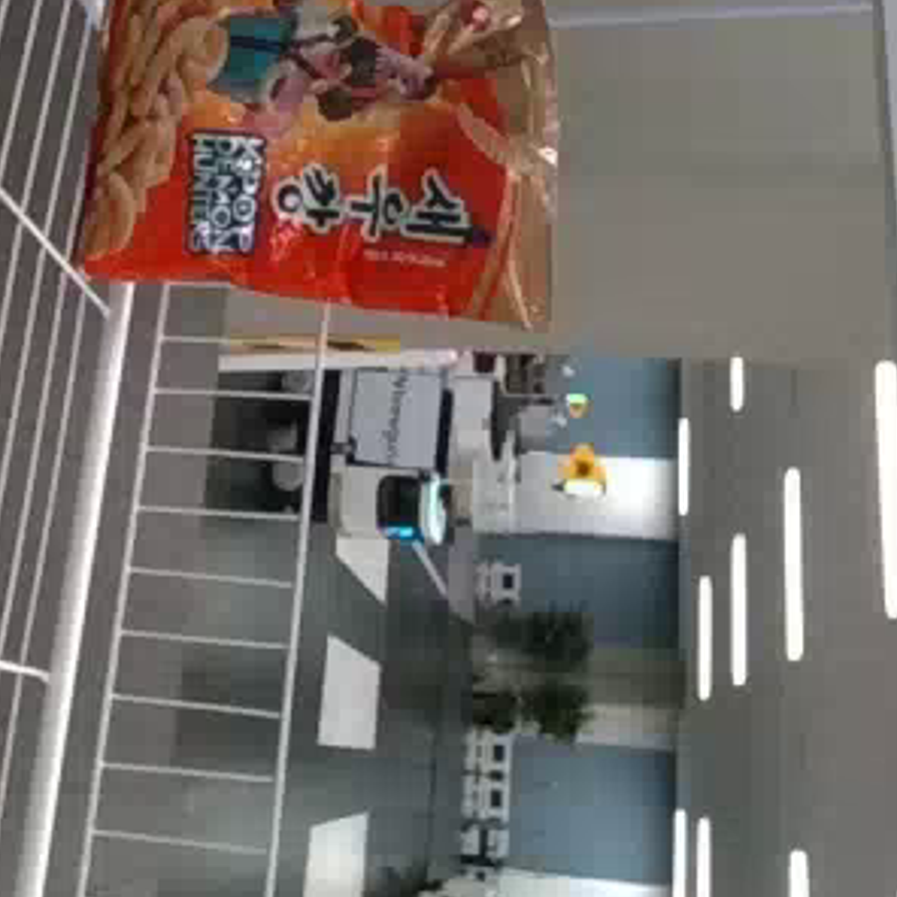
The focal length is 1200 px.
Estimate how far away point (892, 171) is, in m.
0.515
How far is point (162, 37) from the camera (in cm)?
50.5
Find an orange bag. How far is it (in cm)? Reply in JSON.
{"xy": [307, 140], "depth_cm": 49.8}
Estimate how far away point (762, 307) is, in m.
1.992
